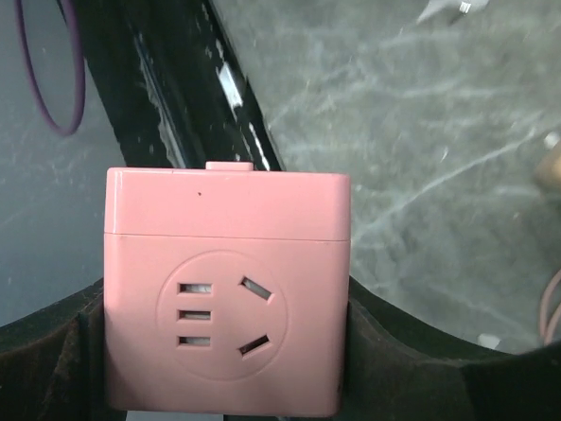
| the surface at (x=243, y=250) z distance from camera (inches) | 3.8 |
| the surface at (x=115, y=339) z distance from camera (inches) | 3.8 |
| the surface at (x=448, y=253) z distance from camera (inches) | 9.0 |
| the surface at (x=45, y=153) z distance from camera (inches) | 14.7 |
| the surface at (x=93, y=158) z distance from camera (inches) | 13.5 |
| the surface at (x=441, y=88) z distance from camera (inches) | 8.7 |
